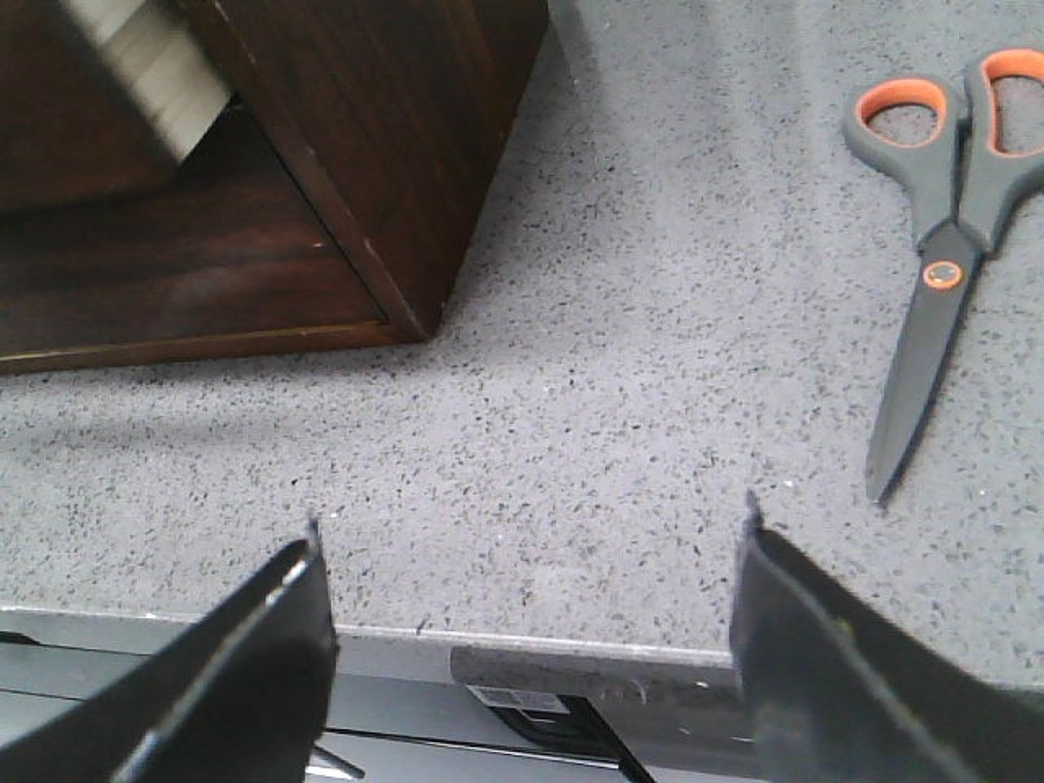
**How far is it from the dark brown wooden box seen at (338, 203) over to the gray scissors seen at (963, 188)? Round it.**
About 21 cm

